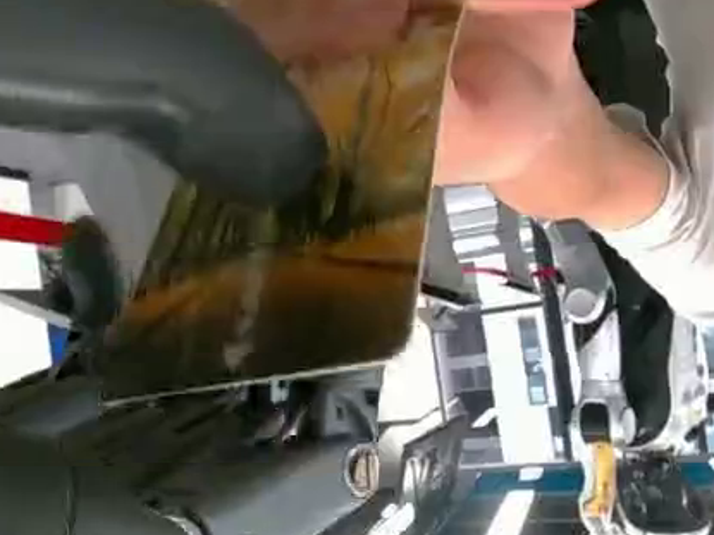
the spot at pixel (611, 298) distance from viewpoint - 1.678 m
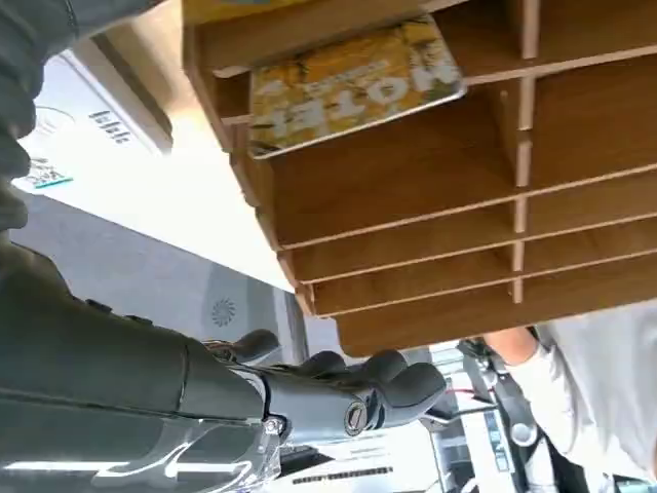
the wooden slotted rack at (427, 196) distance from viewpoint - 0.181 m
